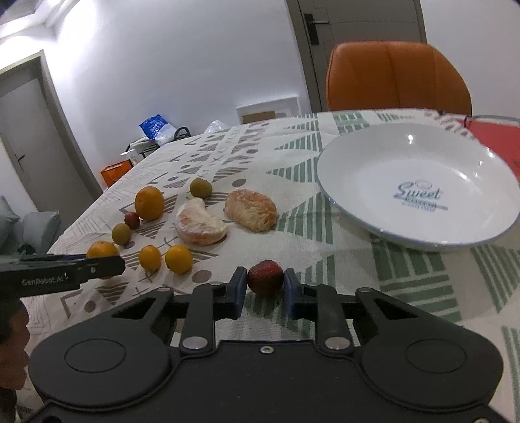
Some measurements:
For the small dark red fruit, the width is 0.9in.
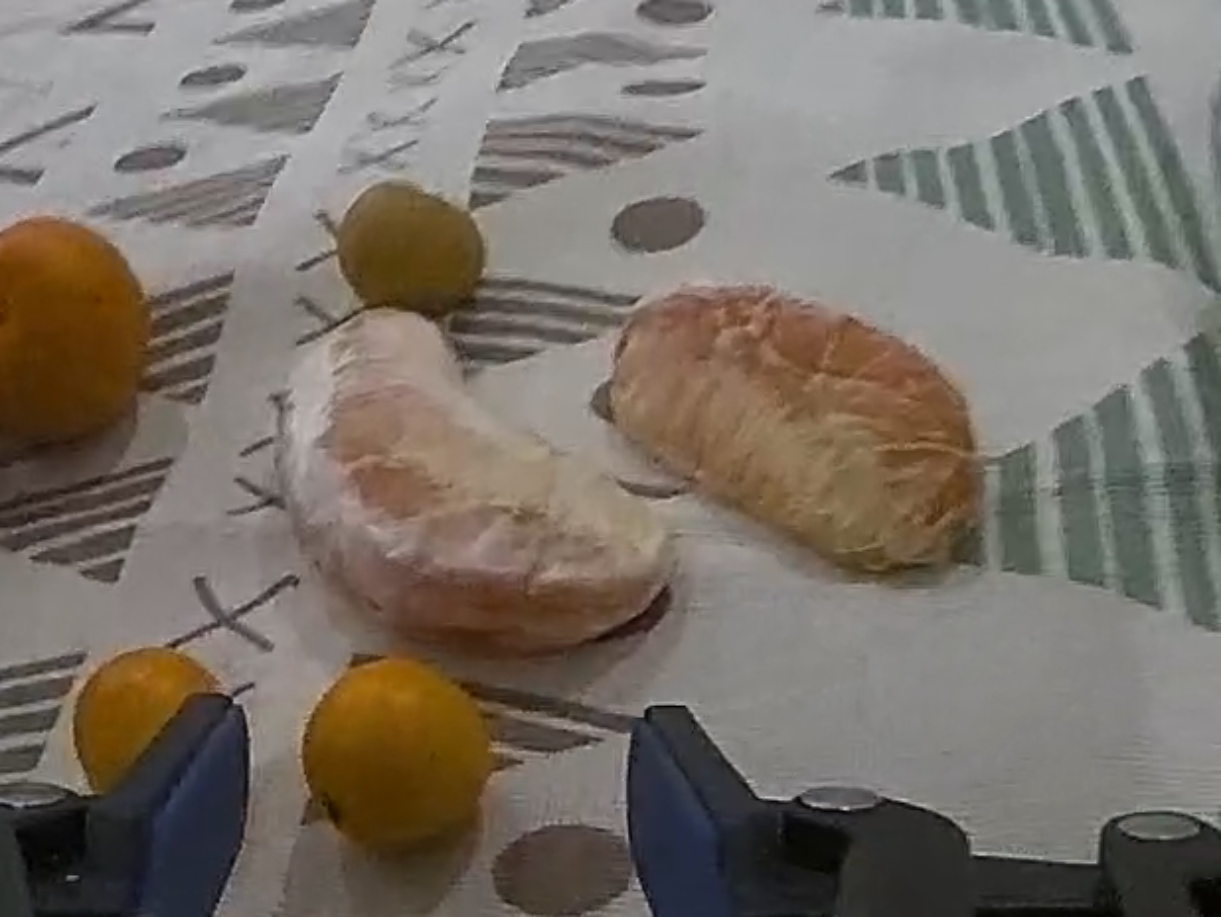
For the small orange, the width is 1.1in.
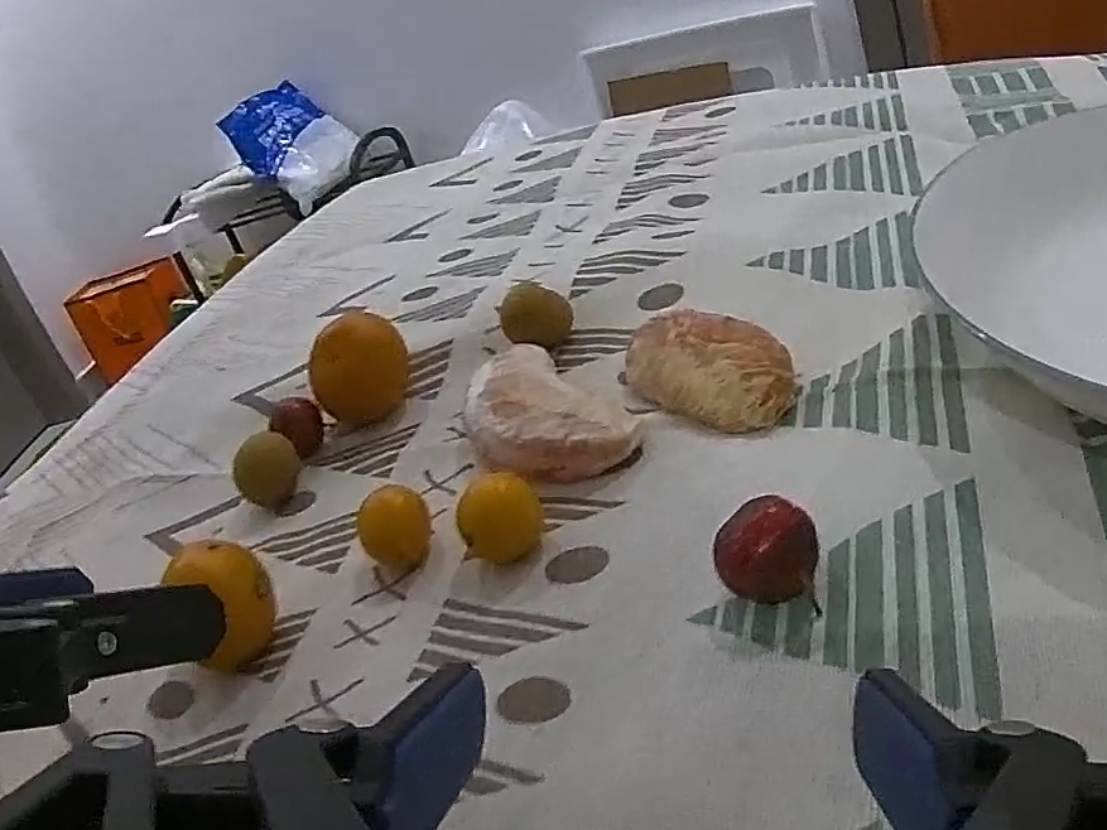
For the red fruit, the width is 1.0in.
